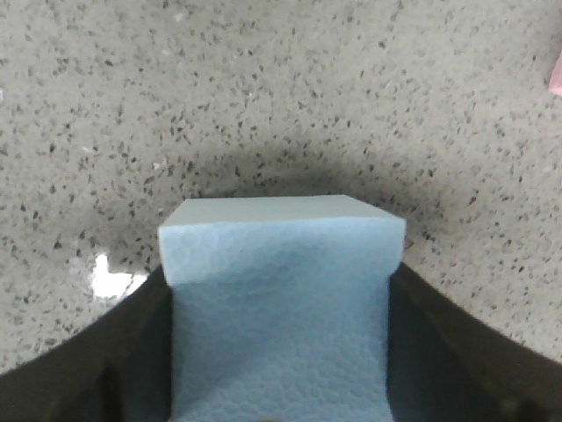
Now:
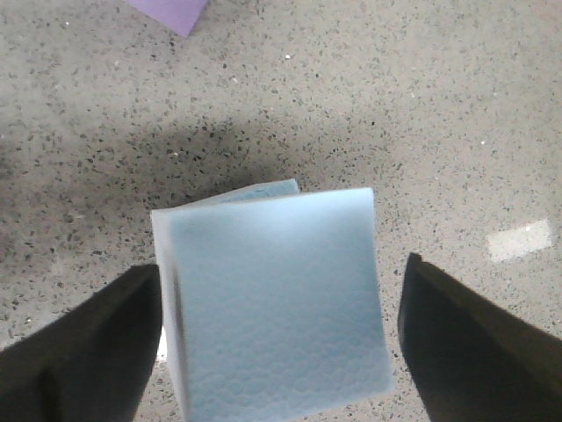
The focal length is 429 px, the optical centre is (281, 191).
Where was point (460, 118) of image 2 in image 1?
out of view
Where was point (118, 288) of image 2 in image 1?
on the gripper
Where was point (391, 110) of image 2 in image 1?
out of view
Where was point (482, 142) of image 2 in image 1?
out of view
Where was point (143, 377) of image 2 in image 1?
on the gripper
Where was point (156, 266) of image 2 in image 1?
on the gripper
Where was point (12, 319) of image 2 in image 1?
out of view
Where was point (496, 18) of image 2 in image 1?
out of view
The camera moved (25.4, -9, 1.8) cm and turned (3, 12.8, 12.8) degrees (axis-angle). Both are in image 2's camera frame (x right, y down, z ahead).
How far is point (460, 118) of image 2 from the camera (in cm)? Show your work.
In image 1: out of view, so can't triangulate
Depth: about 29.0 cm
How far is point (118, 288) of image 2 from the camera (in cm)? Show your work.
In image 1: it moves with the camera, so can't triangulate
Depth: about 9.5 cm
